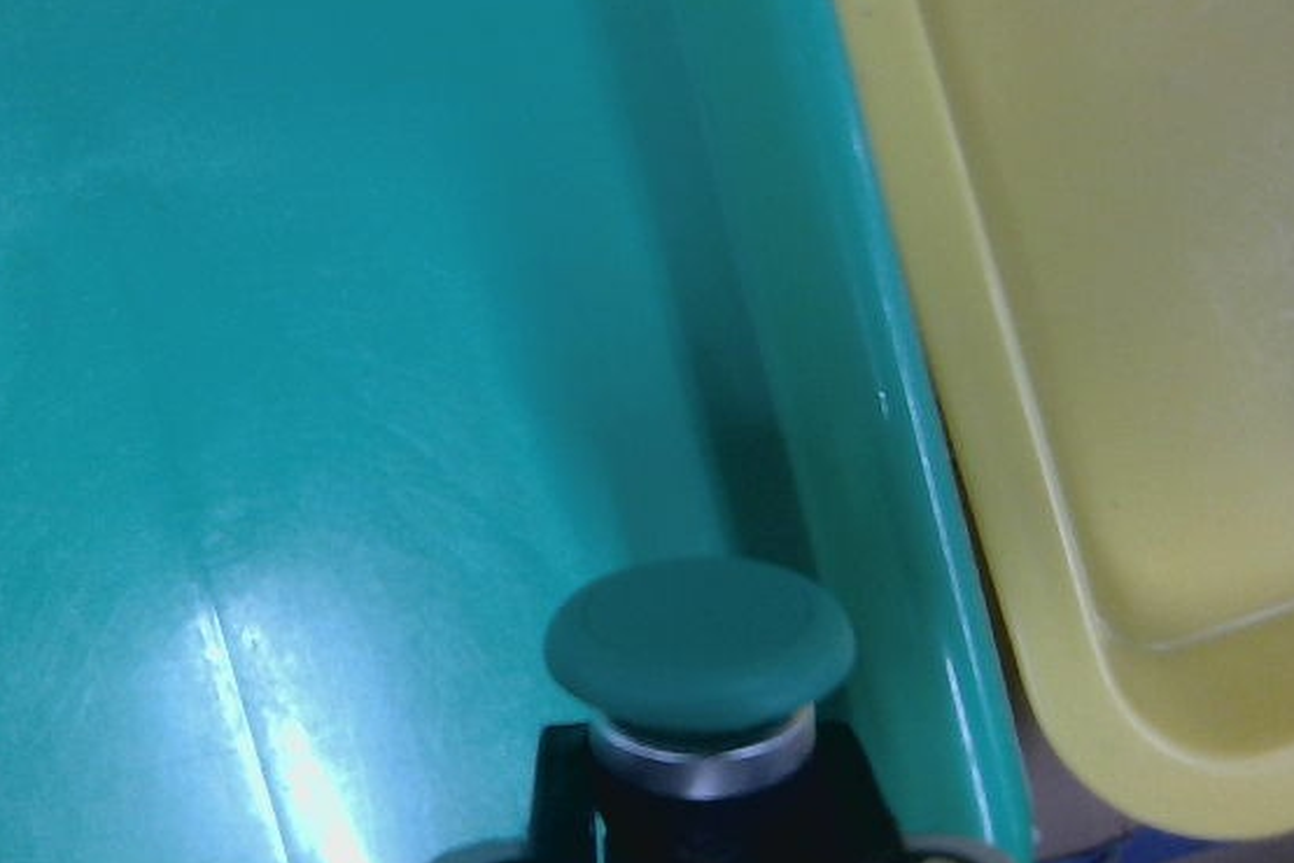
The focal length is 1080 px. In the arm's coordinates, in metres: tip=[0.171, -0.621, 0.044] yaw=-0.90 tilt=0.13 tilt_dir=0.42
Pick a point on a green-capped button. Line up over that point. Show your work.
Green-capped button: pixel (700, 649)
Going straight down, the gripper lands at: (695, 791)
Gap right in the picture ≈ -0.001 m
Gap up in the picture ≈ 0.026 m
Picture right, in the arm's axes = (cos(yaw), sin(yaw)) = (cos(-0.90), sin(-0.90)) = (0.622, -0.783)
Picture up, in the arm's axes = (-sin(yaw), cos(yaw)) = (0.783, 0.622)
Move = gap right × picture right + gap up × picture up = -0.001 × (0.622, -0.783) + 0.026 × (0.783, 0.622) = (0.020, 0.017) m
New position = tip + move = (0.171, -0.621) + (0.020, 0.017) = (0.191, -0.604) m
Distance to move = √(0.020² + 0.017²) = 0.026 m
Lined up before moving (within 0.02 m)? 0.026 ≥ 0.02, so no
